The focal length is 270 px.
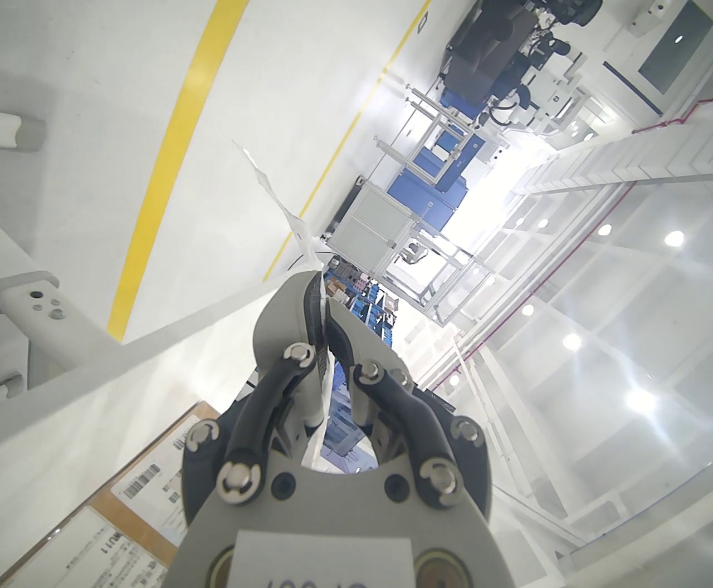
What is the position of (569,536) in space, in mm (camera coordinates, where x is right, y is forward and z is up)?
(3880, 4015, -4040)

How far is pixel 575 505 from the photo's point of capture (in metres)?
4.80

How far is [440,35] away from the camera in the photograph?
2.30 meters

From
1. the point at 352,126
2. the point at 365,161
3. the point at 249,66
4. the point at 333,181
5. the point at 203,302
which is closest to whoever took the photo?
the point at 249,66

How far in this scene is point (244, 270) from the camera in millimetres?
1906

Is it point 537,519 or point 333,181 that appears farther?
point 537,519

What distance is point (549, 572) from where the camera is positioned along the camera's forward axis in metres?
3.42

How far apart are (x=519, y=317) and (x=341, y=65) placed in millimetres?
9483

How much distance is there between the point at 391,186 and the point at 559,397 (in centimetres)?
670.9

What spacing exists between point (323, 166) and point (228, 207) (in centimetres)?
101.0

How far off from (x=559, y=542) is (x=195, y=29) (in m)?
7.13

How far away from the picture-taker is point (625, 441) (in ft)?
15.05

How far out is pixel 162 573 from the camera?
184 mm

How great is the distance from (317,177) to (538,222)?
9.70 metres

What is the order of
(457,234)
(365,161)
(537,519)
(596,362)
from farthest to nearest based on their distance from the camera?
(457,234), (596,362), (537,519), (365,161)

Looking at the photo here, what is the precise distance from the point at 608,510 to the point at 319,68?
7713mm

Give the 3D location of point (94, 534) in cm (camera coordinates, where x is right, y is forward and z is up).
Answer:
(-18.8, 17.7, -18.0)

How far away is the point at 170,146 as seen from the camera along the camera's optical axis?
0.76 metres

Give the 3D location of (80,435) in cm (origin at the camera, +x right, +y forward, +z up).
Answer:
(-15.0, 14.1, -7.9)

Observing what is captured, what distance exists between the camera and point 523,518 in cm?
410.1

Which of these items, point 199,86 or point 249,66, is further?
point 249,66

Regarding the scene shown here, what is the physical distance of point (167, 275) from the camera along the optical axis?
115.2 cm

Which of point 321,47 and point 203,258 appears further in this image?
point 203,258
